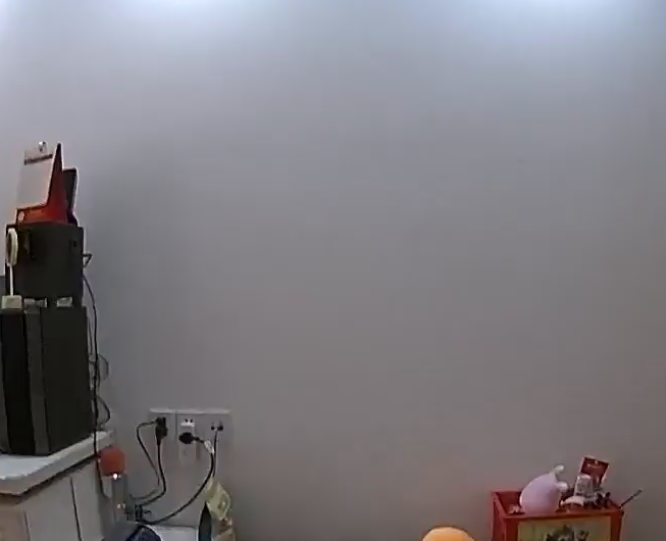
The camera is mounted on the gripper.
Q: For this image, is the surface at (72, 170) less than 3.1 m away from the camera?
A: yes
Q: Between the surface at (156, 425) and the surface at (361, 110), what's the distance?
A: Roughly 1.05 m in a straight line.
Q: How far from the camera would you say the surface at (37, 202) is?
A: Approximately 1.53 m.
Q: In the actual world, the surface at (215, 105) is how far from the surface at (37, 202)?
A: Best guess: 0.58 m.
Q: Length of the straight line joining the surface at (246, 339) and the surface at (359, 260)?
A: 0.38 m
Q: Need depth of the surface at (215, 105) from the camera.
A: Looks like 1.78 m.
